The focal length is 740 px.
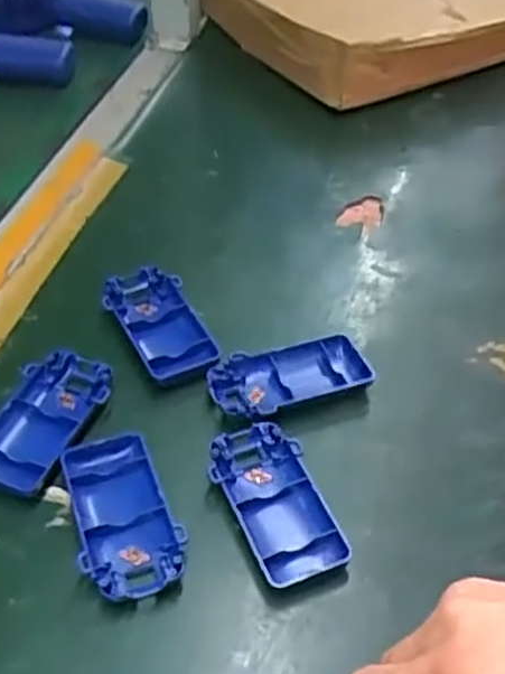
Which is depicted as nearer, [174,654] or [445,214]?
[174,654]

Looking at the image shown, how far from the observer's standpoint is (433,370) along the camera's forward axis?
46.0cm

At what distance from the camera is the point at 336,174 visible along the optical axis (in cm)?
62.7

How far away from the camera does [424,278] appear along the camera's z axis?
533 millimetres

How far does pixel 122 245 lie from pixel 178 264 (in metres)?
0.051

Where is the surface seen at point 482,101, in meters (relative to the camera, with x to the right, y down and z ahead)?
(0.239, -0.242, 0.800)

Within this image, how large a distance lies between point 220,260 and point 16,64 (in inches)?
14.28

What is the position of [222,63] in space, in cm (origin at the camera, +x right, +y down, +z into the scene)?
(-3.0, -27.4, 79.1)

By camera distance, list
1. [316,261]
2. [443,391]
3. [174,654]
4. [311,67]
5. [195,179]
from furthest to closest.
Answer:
1. [311,67]
2. [195,179]
3. [316,261]
4. [443,391]
5. [174,654]

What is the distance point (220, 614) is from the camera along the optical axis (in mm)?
347

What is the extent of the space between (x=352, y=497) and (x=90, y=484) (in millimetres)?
139

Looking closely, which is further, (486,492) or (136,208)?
(136,208)

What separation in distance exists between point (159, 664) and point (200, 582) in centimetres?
4.6

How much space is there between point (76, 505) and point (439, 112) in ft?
1.787

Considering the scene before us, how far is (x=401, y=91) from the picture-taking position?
0.721 meters

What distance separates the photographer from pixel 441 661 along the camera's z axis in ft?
0.744

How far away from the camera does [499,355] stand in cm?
47.7

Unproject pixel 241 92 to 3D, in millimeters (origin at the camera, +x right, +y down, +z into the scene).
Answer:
(-10, -232, 748)

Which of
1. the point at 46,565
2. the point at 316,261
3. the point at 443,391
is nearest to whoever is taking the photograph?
the point at 46,565

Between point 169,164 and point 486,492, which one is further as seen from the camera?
point 169,164

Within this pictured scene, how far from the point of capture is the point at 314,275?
0.528m

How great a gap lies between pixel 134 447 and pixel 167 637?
105 mm

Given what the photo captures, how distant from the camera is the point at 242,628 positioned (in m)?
0.340
